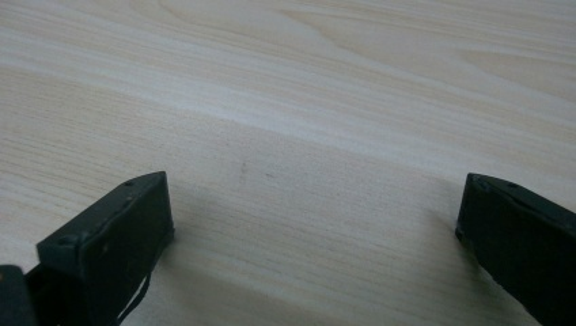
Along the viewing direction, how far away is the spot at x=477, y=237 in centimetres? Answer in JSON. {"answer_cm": 7.9}
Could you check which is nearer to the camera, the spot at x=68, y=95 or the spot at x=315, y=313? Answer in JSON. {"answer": "spot at x=315, y=313"}
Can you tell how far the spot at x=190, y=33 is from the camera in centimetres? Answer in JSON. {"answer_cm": 14.3}
